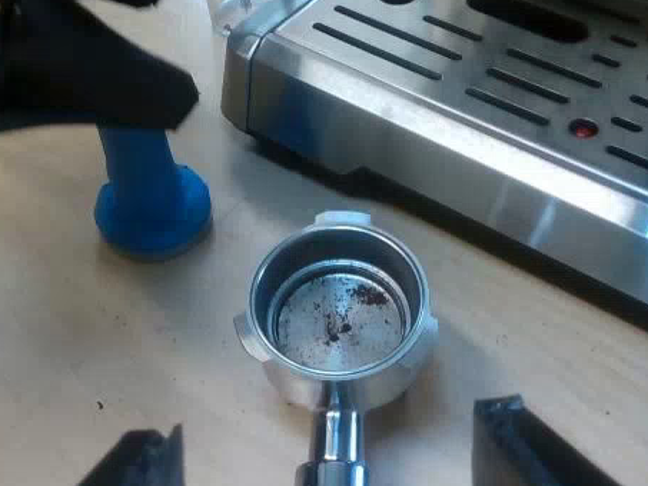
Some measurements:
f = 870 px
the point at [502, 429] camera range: 0.110 m
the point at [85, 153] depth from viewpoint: 0.427 m
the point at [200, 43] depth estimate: 0.481 m
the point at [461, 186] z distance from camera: 0.345 m
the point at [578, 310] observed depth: 0.351 m
